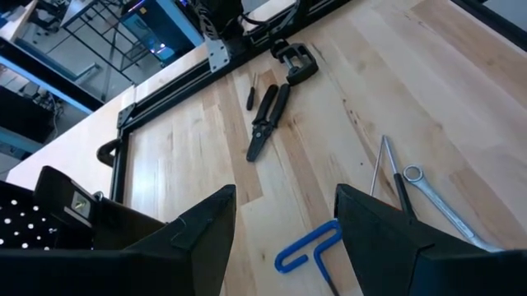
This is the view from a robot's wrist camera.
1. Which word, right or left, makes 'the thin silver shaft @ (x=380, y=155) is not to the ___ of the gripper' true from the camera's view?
left
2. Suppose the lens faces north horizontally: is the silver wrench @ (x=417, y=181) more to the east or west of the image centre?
east
